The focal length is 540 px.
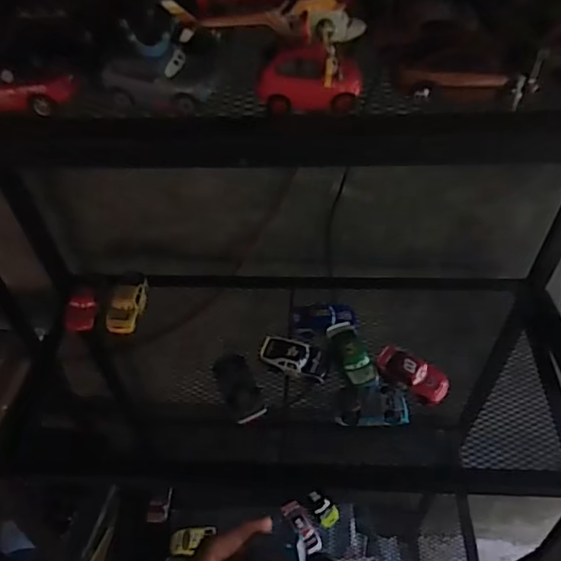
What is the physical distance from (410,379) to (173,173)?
326 mm

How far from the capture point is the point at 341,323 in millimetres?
569

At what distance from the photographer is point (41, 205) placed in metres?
0.619

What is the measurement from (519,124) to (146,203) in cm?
43.8

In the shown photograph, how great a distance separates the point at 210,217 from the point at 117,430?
18.95 inches

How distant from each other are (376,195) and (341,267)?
0.118m

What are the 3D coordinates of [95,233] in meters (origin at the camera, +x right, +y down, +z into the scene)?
(-0.221, -0.056, 0.643)

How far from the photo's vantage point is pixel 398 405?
51.3 cm

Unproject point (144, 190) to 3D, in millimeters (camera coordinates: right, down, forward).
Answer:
(-151, -99, 597)

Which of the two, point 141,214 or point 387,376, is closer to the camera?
point 387,376

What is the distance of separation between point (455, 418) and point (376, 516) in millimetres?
403

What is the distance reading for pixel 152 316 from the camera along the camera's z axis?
2.488 ft

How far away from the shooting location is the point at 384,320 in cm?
73.0

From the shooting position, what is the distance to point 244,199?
58.7cm

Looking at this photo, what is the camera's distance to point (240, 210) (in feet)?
1.963

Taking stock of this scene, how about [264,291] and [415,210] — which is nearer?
[415,210]

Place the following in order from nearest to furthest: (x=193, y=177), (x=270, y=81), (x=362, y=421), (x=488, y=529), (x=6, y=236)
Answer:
(x=270, y=81), (x=362, y=421), (x=193, y=177), (x=6, y=236), (x=488, y=529)

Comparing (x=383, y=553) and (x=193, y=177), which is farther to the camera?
(x=383, y=553)

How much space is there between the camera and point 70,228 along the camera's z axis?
25.24 inches

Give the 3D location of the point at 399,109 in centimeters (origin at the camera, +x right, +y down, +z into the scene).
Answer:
(5.8, -8.4, 26.3)

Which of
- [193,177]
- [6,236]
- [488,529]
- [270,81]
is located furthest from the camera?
[488,529]

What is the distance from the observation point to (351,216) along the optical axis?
60.7cm

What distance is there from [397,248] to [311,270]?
108mm
